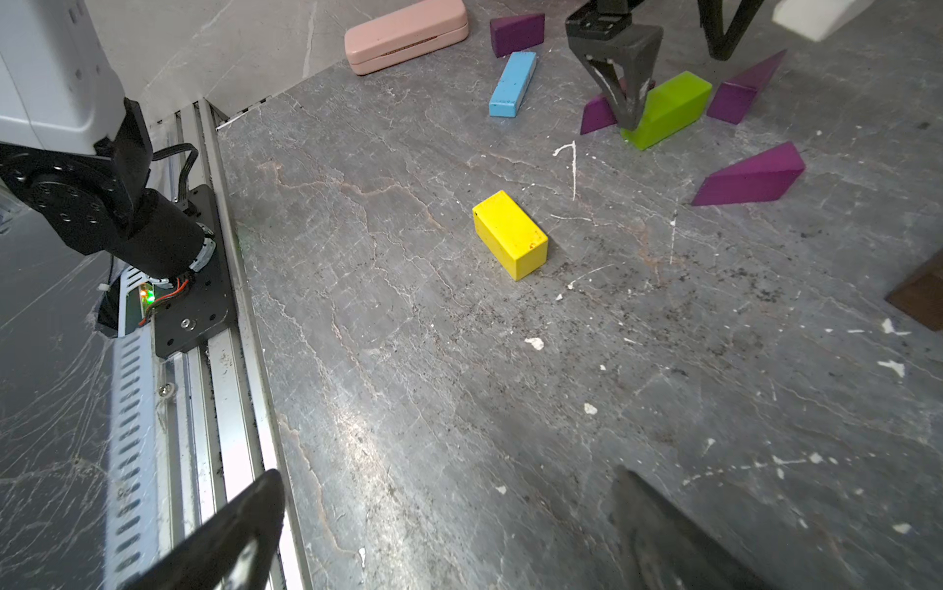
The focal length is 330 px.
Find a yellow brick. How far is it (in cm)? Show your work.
Location: (512, 236)
Edges: (485, 200), (537, 267)
Size in the image = sqrt((537 - 485)^2 + (267 - 200)^2) = 85 px
Physical size: about 6.4 cm
Distance = focal length * physical size / size in the image = 330 * 6.4 / 85 = 24.8 cm
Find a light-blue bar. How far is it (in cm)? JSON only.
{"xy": [522, 62], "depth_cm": 36.3}
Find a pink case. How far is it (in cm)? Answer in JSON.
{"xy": [424, 27], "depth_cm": 41.5}
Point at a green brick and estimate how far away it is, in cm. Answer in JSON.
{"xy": [676, 103], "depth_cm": 27.2}
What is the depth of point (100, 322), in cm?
32.4
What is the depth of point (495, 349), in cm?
23.7
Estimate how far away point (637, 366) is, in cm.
21.4
